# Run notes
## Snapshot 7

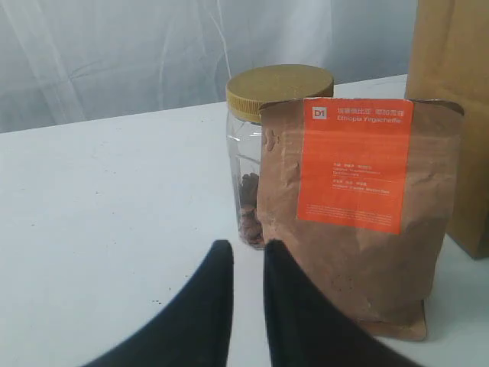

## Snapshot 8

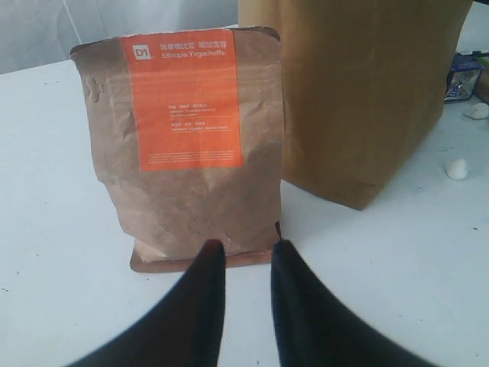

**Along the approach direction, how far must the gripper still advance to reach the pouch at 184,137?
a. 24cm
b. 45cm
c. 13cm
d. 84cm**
c

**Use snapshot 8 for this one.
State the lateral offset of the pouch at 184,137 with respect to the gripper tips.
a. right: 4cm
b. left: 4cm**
b

